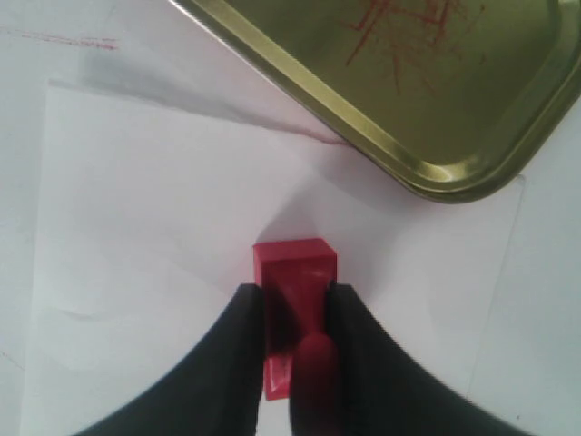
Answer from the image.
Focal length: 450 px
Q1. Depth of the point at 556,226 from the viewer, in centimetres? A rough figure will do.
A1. About 15 cm.

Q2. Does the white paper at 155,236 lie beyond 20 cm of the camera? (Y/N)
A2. N

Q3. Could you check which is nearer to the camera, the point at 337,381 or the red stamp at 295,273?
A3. Closer: the point at 337,381

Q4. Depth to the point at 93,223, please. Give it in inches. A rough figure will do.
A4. It's about 5 in away.

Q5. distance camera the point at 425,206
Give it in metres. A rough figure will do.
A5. Its depth is about 0.14 m.

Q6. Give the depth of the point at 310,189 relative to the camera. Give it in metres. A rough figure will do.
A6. Somewhere near 0.13 m.

